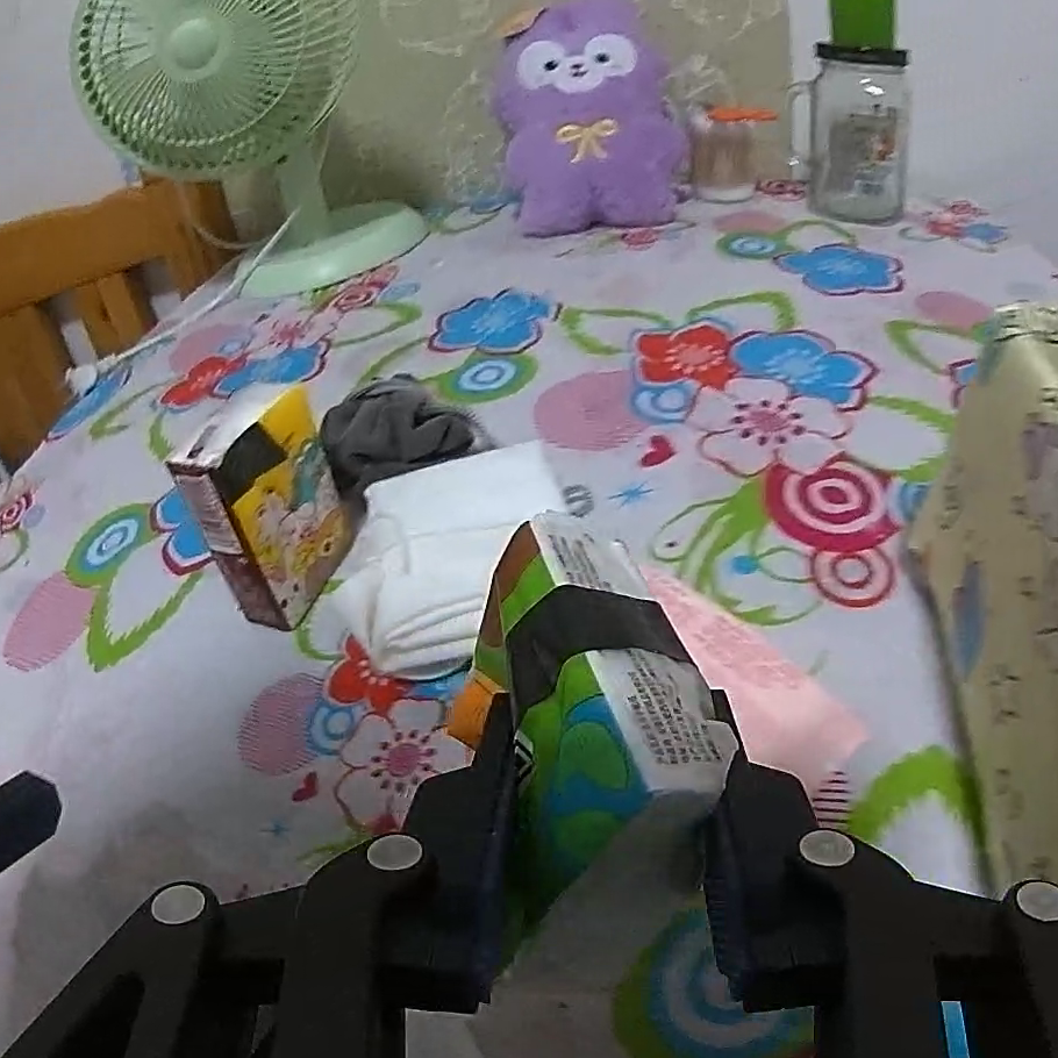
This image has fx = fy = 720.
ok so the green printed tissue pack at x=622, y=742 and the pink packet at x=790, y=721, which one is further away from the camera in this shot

pink packet

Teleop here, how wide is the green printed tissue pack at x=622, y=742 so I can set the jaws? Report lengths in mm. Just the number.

31

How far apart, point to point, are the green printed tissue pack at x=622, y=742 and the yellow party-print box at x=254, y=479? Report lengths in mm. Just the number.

169

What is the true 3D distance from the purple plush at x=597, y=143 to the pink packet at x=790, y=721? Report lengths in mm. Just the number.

446

